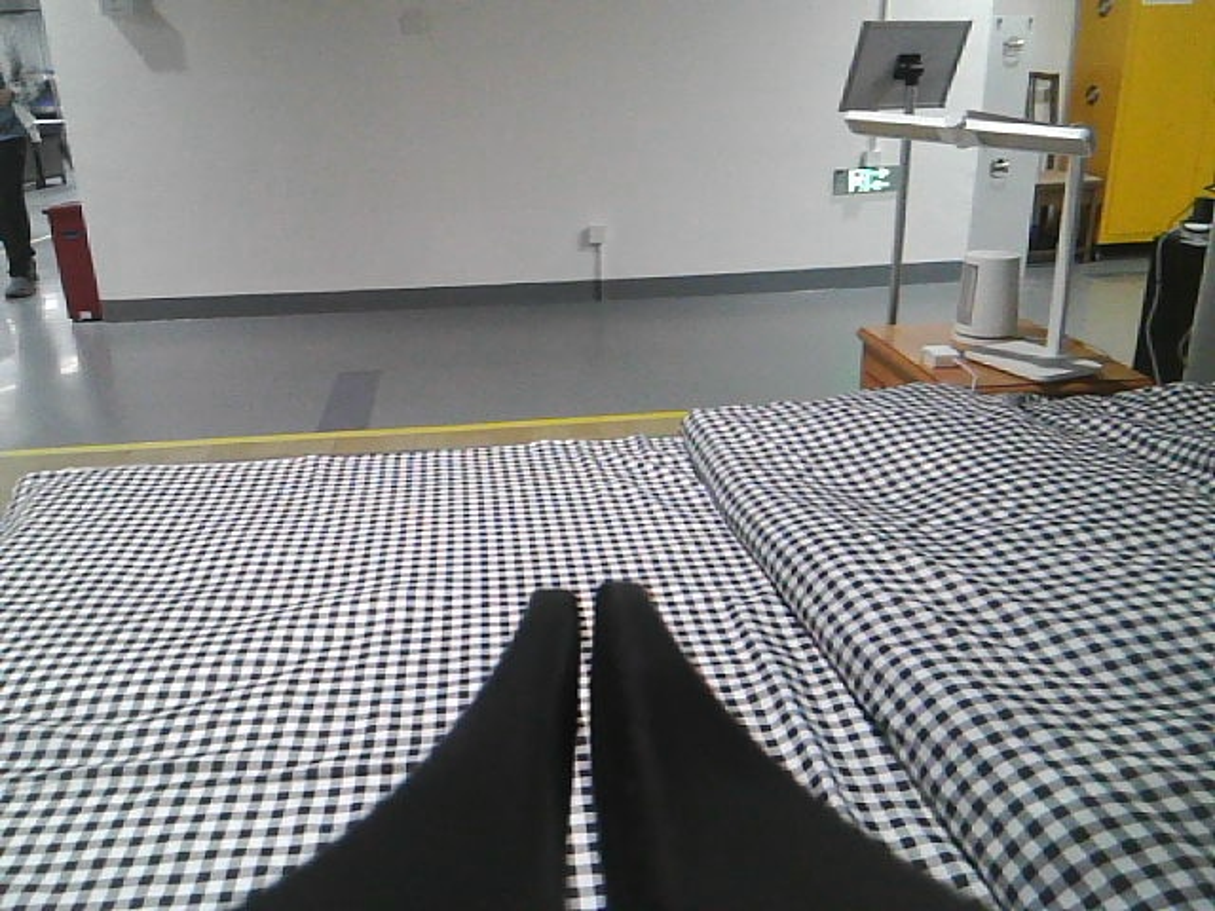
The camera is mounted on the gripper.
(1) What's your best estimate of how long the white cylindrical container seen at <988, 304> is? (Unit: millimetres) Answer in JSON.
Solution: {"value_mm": 180}
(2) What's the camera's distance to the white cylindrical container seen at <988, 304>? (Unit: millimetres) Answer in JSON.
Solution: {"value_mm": 1957}
